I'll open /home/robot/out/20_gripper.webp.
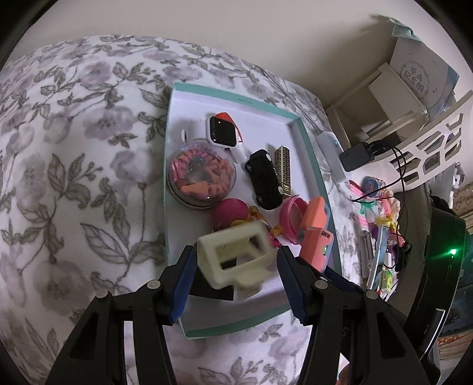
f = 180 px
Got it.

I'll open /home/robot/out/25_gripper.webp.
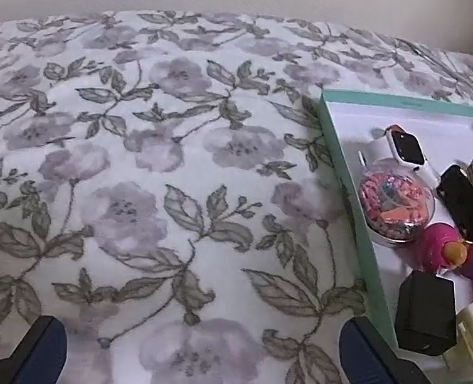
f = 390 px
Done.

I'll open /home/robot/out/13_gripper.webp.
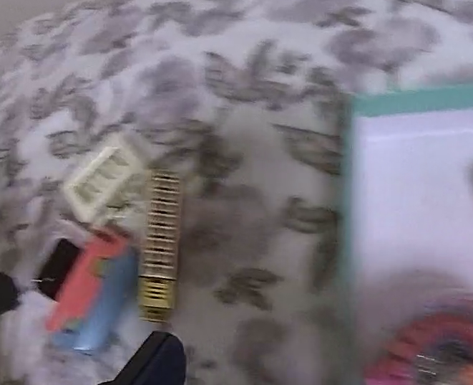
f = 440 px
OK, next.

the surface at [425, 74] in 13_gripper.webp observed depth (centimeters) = 23.8
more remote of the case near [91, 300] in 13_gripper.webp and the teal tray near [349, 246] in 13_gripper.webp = case
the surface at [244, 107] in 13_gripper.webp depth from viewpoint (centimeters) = 27.8
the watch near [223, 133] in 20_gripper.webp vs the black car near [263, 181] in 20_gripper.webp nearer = watch
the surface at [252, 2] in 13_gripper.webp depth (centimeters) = 34.0
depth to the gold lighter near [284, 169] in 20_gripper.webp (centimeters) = 24.0
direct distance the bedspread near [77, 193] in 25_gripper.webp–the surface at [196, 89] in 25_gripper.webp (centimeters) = 17.9
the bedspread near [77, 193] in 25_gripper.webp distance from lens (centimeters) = 31.1
